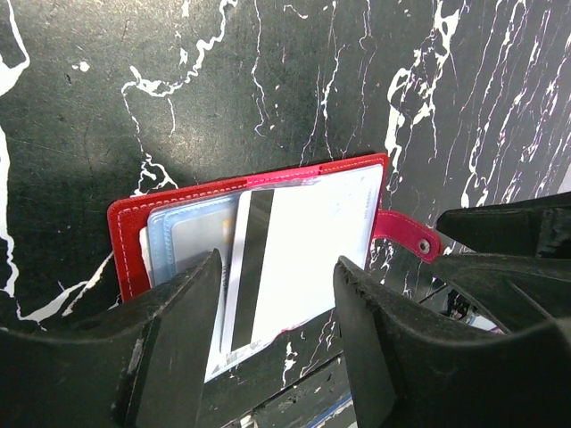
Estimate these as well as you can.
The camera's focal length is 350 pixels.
Camera-to-pixel <359, 247> range?
a. 22.0 centimeters
b. 11.3 centimeters
c. 42.9 centimeters
a
Camera-to-pixel <418, 15> range?
a. 18.8 centimeters
b. 30.2 centimeters
a
Camera-to-pixel <45, 70> range?
a. 9.7 centimeters
b. 5.6 centimeters
a
Camera-to-pixel <322, 397> range?
a. 30.1 centimeters
b. 64.9 centimeters
a
Camera-to-pixel <503, 259> range?
a. 31.9 centimeters
b. 9.5 centimeters
c. 17.5 centimeters
d. 58.5 centimeters
c
Camera-to-pixel <91, 69> range?
a. 10.4 centimeters
b. 19.0 centimeters
c. 5.6 centimeters
a
